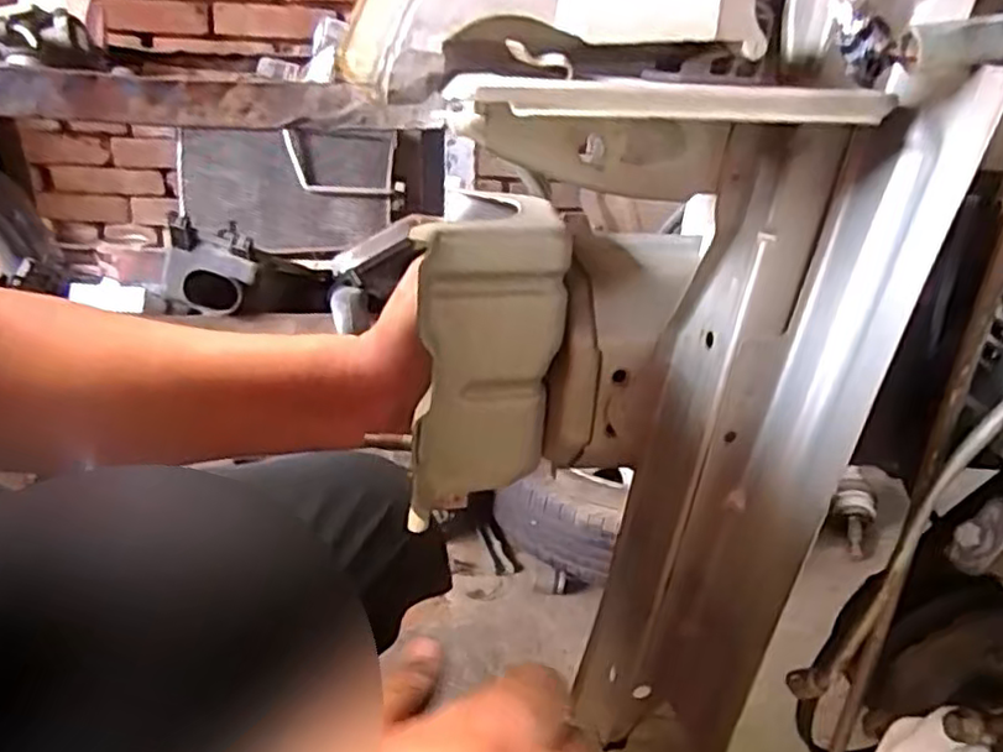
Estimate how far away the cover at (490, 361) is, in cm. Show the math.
Opposite edges: (479, 218), (466, 504)
Actual span ≈ 13.1 cm
Apparent span = √((479 - 466)² + (504 - 218)²) = 286 px
Focal length ≈ 780 px
Distance = focal length × actual span / apparent span = 780 × 13.1 / 286 = 35.7 cm
